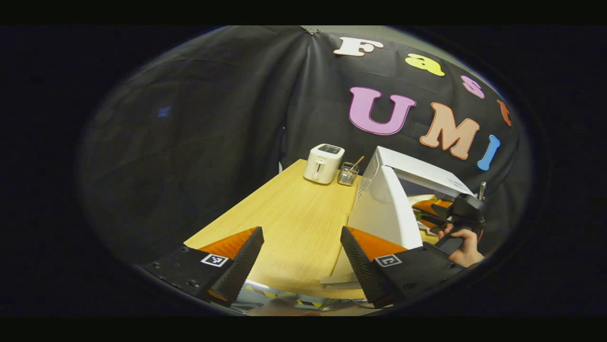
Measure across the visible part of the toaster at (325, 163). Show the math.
True size ≈ 13.6 cm
Edges: (308, 158), (338, 168)
Apparent size = sqrt((338 - 308)^2 + (168 - 158)^2) = 32 px
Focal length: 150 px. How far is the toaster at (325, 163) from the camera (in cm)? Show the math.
Depth = focal length * true size / apparent size = 150 * 13.6 / 32 = 63.8 cm
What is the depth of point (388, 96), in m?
0.551
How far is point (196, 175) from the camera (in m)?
0.464
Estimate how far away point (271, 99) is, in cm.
62.6
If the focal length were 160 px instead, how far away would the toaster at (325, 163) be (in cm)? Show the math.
Depth = focal length * true size / apparent size = 160 * 13.6 / 32 = 68.0 cm
